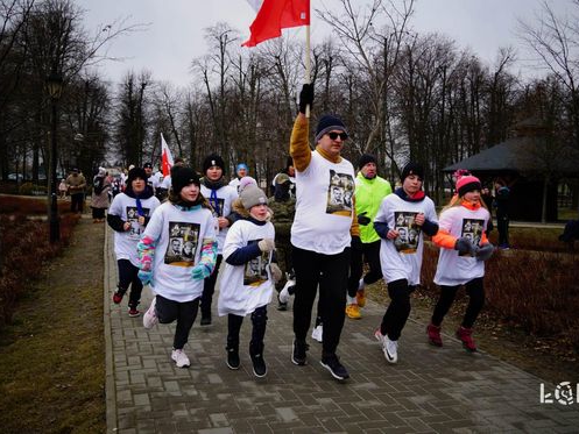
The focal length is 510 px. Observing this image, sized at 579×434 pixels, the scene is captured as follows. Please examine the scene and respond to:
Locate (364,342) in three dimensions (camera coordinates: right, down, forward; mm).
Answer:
(885, 1493, 6013)

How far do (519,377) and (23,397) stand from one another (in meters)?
4.65

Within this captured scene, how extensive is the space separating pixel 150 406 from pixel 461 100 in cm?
4730

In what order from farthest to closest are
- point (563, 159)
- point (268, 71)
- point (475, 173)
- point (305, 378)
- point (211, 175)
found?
point (268, 71) > point (475, 173) > point (563, 159) > point (211, 175) > point (305, 378)

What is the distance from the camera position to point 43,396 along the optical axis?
14.7ft

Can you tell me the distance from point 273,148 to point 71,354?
121 feet

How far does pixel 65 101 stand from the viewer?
19.6 m

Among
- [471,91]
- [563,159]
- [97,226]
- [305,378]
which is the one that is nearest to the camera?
[305,378]

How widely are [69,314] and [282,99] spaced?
37.0 meters

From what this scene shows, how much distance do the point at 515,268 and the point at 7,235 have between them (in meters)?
12.7

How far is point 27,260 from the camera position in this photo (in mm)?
10493

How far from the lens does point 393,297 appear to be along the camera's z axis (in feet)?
17.4

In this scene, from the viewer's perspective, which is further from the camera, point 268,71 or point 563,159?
point 268,71

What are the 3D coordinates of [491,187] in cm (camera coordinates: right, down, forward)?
(1168, -169, 2936)

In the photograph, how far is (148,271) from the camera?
490 cm

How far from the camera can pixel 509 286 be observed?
812cm

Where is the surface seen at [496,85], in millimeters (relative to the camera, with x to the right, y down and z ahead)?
(18782, -11929, 45897)

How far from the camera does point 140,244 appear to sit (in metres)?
4.97

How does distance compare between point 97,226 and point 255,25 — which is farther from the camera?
point 97,226

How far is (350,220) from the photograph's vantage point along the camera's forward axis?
15.4ft

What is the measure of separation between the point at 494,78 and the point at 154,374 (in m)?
48.0

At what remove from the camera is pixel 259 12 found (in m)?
5.14
